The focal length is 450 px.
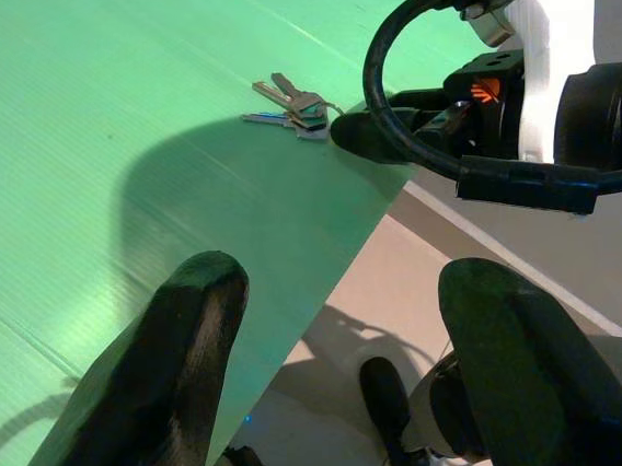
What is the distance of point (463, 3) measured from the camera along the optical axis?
14.6 centimetres

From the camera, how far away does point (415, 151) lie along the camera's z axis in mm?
121

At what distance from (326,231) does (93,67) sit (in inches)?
6.42

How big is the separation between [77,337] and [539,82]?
0.673ft

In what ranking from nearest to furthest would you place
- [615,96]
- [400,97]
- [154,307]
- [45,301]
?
[154,307] → [615,96] → [45,301] → [400,97]

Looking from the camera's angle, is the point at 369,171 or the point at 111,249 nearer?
the point at 111,249

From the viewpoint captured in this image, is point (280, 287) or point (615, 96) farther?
point (280, 287)

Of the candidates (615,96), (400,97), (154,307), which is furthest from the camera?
(400,97)

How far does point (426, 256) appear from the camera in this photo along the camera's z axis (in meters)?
0.866

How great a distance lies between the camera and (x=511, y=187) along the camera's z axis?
0.347 ft

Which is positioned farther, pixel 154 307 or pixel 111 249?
pixel 111 249

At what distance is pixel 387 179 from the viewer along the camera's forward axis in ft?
0.839

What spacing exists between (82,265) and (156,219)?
0.129 ft

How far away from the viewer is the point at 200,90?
260mm

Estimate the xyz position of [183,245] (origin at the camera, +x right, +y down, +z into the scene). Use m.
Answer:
(-0.062, 0.006, 0.219)

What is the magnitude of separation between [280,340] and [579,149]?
0.472 feet

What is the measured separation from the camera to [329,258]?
23.1 cm

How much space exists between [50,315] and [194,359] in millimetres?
159

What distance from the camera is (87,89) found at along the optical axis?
0.246 metres

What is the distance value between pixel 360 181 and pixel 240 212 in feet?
0.230

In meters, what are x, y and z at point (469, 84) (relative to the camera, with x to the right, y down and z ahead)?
(0.063, -0.059, 0.177)

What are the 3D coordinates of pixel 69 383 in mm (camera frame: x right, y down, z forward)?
(-100, 62, 184)

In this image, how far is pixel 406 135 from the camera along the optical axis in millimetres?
122
